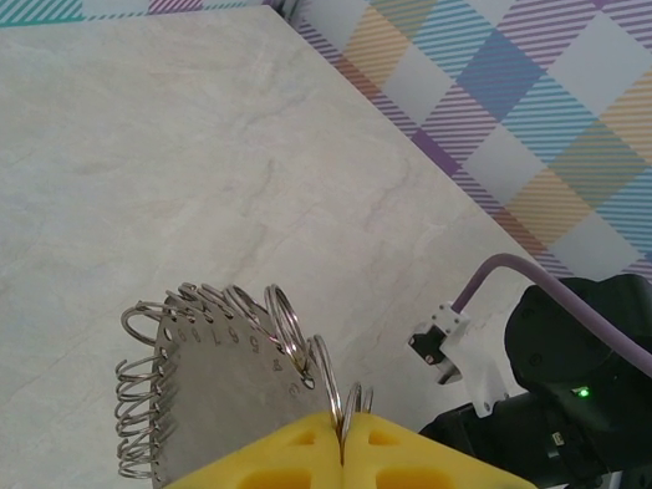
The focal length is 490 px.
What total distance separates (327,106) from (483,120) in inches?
8.97

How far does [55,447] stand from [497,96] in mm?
642

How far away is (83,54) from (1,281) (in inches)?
10.94

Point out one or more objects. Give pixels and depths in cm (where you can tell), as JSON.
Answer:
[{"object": "table", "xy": [133, 143], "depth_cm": 46.2}, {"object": "keyring", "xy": [286, 316]}]

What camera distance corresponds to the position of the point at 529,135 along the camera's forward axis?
66.8 cm

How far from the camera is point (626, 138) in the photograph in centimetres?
59.9

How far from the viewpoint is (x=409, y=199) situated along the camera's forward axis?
60.6cm

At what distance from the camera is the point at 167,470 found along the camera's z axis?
156 mm

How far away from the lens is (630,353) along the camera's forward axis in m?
0.198

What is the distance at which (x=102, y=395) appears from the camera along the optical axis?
12.60 inches

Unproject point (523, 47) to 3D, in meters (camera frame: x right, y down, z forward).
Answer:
(0.257, -0.256, 0.631)

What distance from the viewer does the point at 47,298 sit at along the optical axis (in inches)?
13.49

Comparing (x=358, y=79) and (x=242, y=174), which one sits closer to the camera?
(x=242, y=174)

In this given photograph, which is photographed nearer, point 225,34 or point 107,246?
point 107,246

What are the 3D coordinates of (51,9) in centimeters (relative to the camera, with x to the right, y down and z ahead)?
(-28.7, -24.6, 52.1)

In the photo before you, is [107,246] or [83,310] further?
[107,246]

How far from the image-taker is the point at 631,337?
203 mm

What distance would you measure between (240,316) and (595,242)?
676 mm
